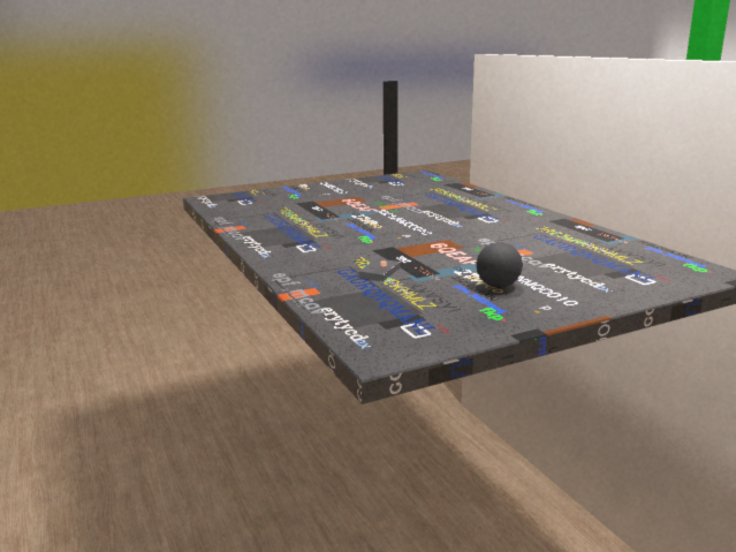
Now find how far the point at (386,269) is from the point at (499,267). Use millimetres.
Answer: ~181 mm
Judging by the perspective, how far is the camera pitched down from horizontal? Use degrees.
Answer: ~20 degrees
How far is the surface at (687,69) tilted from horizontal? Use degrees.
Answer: ~90 degrees
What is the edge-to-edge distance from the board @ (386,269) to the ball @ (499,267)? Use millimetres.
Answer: ~133 mm
